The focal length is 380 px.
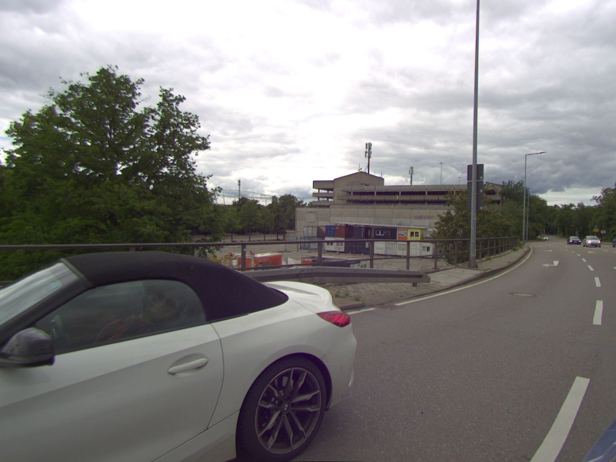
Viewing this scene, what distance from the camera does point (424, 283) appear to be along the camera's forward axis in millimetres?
10213

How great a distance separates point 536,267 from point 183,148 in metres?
16.6

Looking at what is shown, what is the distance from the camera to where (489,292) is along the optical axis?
9.30 metres

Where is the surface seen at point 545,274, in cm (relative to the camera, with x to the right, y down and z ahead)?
(871, 154, 1368)

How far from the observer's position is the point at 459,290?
951 centimetres

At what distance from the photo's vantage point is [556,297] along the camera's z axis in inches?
339

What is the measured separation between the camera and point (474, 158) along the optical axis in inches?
553

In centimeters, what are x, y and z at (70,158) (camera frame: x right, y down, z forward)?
(-861, -254, 1422)

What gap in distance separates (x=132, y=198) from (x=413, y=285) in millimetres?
11310

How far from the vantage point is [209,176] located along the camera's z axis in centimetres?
2023

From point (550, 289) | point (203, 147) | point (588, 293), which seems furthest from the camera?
point (203, 147)

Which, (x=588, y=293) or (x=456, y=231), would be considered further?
(x=456, y=231)

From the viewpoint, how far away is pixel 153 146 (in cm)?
1696

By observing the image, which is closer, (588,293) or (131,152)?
(588,293)

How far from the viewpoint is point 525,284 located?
1102 centimetres

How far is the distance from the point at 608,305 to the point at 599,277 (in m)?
6.37

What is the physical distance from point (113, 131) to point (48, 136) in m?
4.28

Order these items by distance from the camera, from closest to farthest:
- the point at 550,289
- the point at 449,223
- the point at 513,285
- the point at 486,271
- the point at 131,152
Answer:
the point at 550,289, the point at 513,285, the point at 486,271, the point at 131,152, the point at 449,223

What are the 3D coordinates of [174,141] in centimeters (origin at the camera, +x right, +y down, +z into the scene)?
(-654, -426, 1900)

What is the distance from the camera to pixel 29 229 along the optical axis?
15.9 metres

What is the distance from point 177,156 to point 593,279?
17592 mm

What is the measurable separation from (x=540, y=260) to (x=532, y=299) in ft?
46.3

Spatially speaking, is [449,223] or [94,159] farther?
[449,223]
